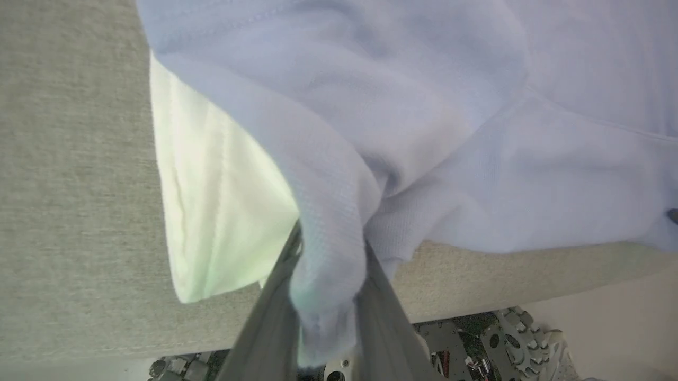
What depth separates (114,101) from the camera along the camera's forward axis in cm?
9.2

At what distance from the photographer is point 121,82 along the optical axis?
92 millimetres

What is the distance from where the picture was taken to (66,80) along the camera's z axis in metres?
0.09

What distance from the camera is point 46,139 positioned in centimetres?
8.8

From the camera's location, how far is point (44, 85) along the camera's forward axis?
0.09 meters

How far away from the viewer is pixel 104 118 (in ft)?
0.30

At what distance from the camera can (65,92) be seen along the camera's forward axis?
0.09 m

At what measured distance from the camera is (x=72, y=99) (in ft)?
0.29
